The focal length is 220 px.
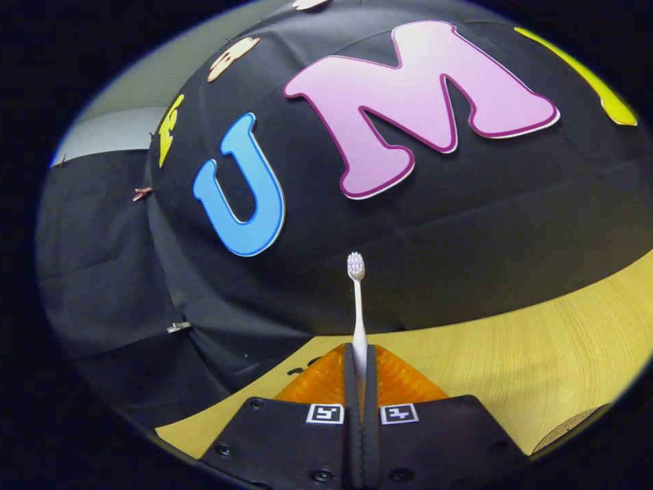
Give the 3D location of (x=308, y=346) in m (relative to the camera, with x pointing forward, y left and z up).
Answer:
(0.559, 0.058, -0.325)

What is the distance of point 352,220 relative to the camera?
1.149 ft

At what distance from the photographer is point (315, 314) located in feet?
1.758

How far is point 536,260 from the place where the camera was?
0.213 m

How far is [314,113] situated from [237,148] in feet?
0.647

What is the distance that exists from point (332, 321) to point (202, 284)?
0.486 meters

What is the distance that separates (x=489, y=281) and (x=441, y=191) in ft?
0.598

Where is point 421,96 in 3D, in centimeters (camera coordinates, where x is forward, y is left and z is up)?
(20.8, -11.8, 22.9)

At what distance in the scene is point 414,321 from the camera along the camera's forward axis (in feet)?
1.291

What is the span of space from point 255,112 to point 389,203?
0.335 m

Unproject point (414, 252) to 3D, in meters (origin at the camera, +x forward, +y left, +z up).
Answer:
(0.322, -0.137, -0.012)

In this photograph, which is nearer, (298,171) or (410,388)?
(410,388)

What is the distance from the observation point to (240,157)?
0.403 meters

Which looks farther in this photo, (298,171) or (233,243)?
(233,243)

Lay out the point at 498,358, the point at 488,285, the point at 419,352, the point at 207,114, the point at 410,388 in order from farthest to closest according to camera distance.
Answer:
the point at 207,114 > the point at 419,352 > the point at 488,285 > the point at 498,358 > the point at 410,388

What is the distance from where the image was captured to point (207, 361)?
2.524ft

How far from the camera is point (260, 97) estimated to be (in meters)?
0.326

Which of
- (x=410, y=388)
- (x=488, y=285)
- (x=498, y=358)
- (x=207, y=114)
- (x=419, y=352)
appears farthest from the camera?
(x=207, y=114)

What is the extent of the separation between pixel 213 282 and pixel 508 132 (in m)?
0.828

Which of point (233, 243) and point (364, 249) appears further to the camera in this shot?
point (233, 243)

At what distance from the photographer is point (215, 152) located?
17.22 inches

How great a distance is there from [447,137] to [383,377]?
299 millimetres

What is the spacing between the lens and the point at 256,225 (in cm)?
45.8
